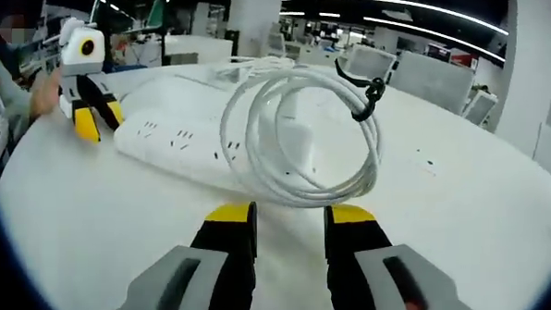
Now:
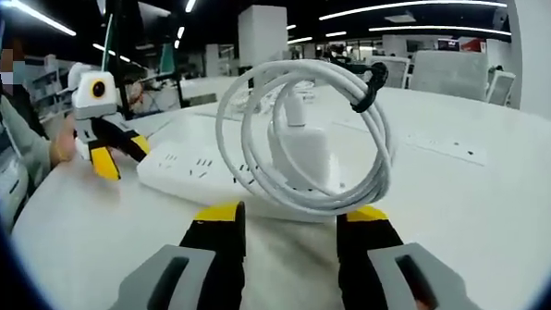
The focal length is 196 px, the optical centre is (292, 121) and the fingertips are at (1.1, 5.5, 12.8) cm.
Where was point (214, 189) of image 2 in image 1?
[196, 163]
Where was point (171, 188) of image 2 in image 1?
[150, 157]
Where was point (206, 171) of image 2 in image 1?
[187, 144]
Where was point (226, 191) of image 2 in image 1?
[207, 166]
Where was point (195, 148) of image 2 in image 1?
[176, 116]
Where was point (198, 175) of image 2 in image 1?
[179, 147]
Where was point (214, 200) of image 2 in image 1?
[195, 174]
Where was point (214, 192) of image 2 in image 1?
[196, 166]
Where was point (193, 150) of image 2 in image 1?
[174, 118]
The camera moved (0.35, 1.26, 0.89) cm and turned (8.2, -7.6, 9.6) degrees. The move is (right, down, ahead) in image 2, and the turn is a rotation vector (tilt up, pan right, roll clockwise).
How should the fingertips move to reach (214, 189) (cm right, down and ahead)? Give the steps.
Match in image 1: (196, 163)
Lens distortion: too large to triangulate
Depth ≈ 13.9 cm
Right of the camera ≈ -6.1 cm
Down from the camera ≈ 5.4 cm
Offset = (right, down, depth) - fingertips = (-6.1, 5.4, 13.9) - (1.1, 5.5, 12.8) = (-7.2, -0.1, 1.1) cm
Is that point where the fingertips would close? no
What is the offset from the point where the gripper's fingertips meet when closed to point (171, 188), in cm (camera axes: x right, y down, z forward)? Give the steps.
Match in image 1: (150, 157)
Lens distortion: too large to triangulate
Depth ≈ 14.8 cm
Right of the camera ≈ -11.2 cm
Down from the camera ≈ 6.2 cm
Offset = (right, down, depth) - fingertips = (-11.2, 6.2, 14.8) - (1.1, 5.5, 12.8) = (-12.3, 0.7, 2.0) cm
Is that point where the fingertips would close? no
